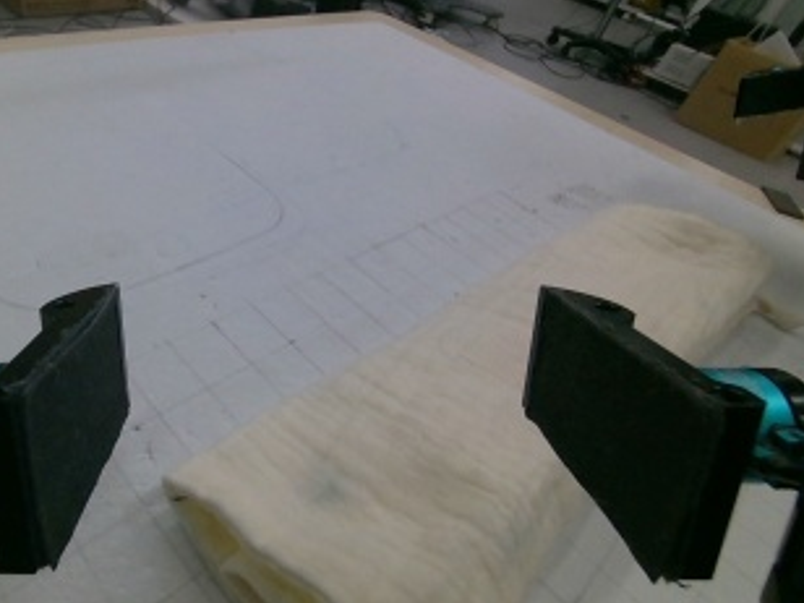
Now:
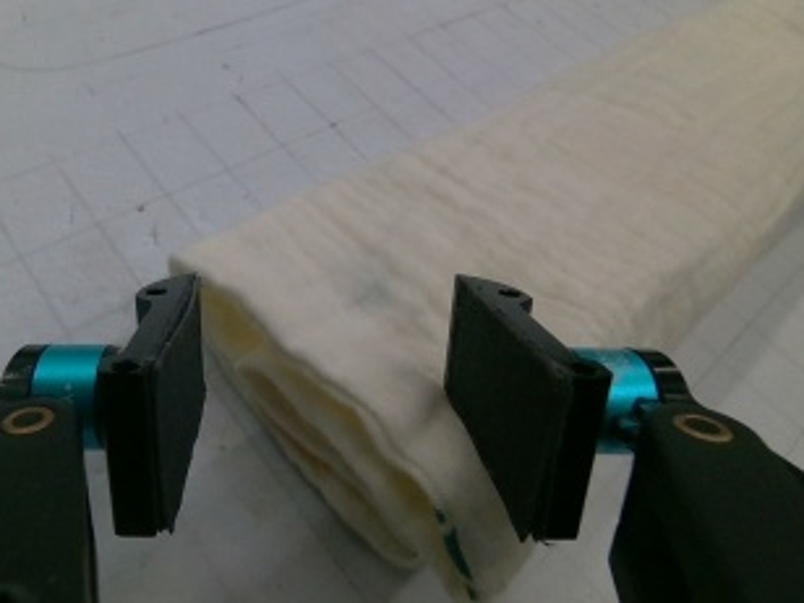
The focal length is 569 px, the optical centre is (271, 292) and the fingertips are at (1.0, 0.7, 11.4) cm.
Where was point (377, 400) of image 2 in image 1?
[327, 583]
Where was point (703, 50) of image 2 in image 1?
[579, 264]
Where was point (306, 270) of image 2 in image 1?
[272, 477]
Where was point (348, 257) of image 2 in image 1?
[306, 463]
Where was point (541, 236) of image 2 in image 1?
[457, 433]
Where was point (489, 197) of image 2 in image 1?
[414, 404]
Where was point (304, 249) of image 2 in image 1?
[269, 459]
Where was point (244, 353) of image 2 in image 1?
[226, 557]
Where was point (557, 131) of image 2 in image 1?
[464, 346]
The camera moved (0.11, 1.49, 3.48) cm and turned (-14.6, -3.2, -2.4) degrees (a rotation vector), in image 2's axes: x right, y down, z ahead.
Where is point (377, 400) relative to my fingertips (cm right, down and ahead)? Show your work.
Match in image 1: (327, 583)
Lens distortion: too large to triangulate
Depth by eye ~ 8.8 cm
Right of the camera = (x - centre x) * depth / focal length = (377 - 271) * 8.8 / 569 = 1.6 cm
Down from the camera = (y - centre y) * depth / focal length = (400 - 292) * 8.8 / 569 = 1.7 cm
Offset = (right, down, depth) - fingertips = (1.6, 1.7, 8.8) - (1.0, 0.7, 11.4) = (0.6, 1.0, -2.6) cm
Between the fingers? maybe
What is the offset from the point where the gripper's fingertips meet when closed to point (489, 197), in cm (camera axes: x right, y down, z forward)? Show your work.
Match in image 1: (414, 404)
Lens distortion: small
With the camera's turn undone = (414, 404) rotated by (14.6, 3.2, 2.4) degrees = (444, 265)
Parallax in y = 265 - 197 = 68 px
Pixels from centre = 265 - 292 = -27 px
Depth = (focal length * move down - pixels from centre * move ahead) / parallax = (569 * 1.49 - (-27) * 3.48) / 68 = (847.81 - (-93.96)) / 68 = 941.77 / 68 = 13.8 cm
Right of the camera = (x - centre x) * depth / focal length = (489 - 271) * 13.8 / 569 = 5.3 cm
Down from the camera = (y - centre y) * depth / focal length = (197 - 292) * 13.8 / 569 = -2.3 cm
Offset = (right, down, depth) - fingertips = (5.3, -2.3, 13.8) - (1.0, 0.7, 11.4) = (4.3, -3.0, 2.4) cm
Between the fingers? no
